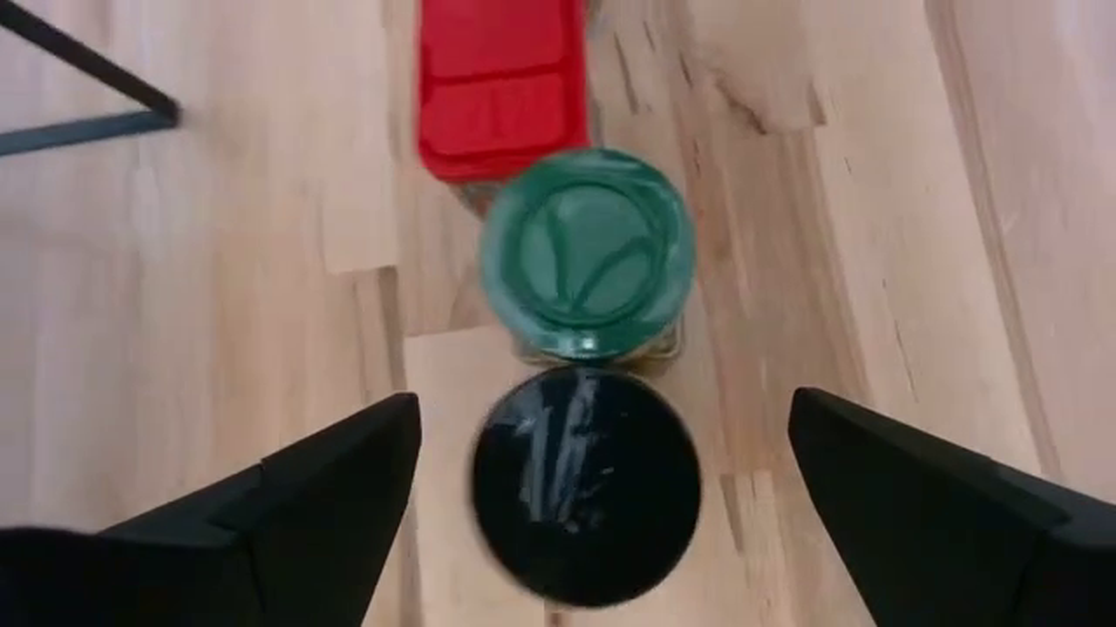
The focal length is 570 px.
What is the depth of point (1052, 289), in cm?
19.8
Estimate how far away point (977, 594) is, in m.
0.066
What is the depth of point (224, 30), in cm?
26.9
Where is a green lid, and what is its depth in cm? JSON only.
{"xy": [586, 244], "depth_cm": 11.5}
